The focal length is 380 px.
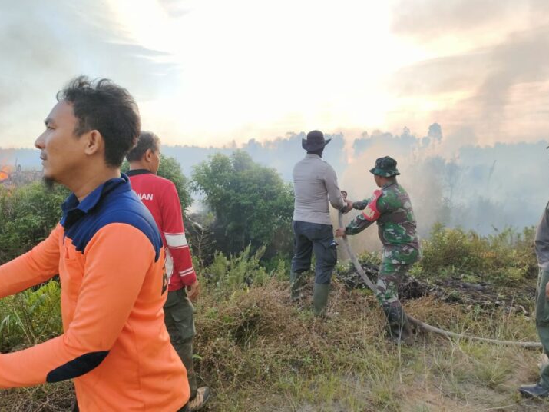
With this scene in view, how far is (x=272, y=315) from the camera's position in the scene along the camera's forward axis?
153 inches

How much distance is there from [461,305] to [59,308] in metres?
4.87

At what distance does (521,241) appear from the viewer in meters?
9.11

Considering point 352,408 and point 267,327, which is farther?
point 267,327

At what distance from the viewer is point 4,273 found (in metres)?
1.49

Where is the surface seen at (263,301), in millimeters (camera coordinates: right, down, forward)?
(-113, 1004, 3942)

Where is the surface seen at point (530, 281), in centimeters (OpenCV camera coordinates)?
(476, 141, 704)

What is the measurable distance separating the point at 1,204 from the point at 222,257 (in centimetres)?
1069

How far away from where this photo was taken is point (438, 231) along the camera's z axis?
29.0ft

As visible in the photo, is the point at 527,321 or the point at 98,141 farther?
the point at 527,321

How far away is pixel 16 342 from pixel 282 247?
20.3 m

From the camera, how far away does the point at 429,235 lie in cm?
918

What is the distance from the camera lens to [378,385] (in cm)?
321

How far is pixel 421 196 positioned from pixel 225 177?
60545 mm

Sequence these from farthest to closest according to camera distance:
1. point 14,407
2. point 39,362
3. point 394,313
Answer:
point 394,313 > point 14,407 > point 39,362

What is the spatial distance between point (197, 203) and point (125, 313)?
85.1 feet

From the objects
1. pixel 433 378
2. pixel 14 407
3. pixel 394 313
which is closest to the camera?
pixel 14 407

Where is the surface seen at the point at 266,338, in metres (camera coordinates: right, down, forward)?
(-0.08, 1.32, 3.76)

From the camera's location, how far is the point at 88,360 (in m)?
1.09

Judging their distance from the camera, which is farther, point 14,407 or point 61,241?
point 14,407

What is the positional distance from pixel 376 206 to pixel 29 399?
354 cm

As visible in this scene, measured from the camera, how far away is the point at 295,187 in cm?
498

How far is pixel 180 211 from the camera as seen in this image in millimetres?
2775
